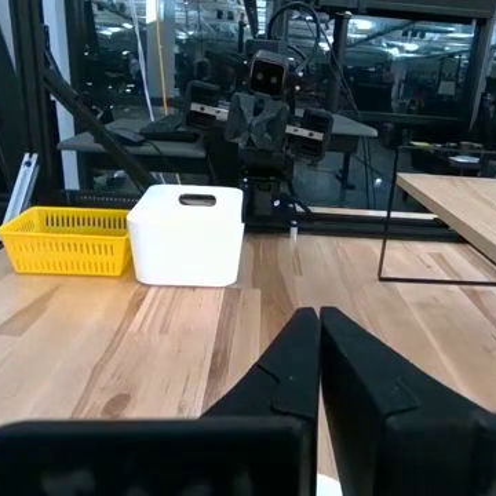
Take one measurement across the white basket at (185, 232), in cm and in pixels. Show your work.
Physical span ≈ 12.8 cm
Edges: (130, 235), (241, 235)
Apparent span = 241 - 130 = 111 px
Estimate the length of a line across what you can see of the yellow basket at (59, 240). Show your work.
Physical span ≈ 14.9 cm
Edges: (1, 239), (128, 242)
Apparent span = sqrt((128 - 1)^2 + (242 - 239)^2) = 127 px
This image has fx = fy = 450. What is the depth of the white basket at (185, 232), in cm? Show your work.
Depth = focal length * physical span / apparent span = 450 * 12.8 / 111 = 51.9 cm
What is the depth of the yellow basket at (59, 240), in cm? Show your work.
Depth = focal length * physical span / apparent span = 450 * 14.9 / 127 = 52.8 cm
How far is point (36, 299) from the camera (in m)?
0.490
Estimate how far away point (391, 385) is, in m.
0.067
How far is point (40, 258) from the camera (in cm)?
54.1
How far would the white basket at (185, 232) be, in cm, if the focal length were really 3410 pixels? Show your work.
Depth = focal length * physical span / apparent span = 3410 * 12.8 / 111 = 393.2 cm
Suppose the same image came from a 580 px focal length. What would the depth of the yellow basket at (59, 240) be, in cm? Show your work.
Depth = focal length * physical span / apparent span = 580 * 14.9 / 127 = 68.0 cm
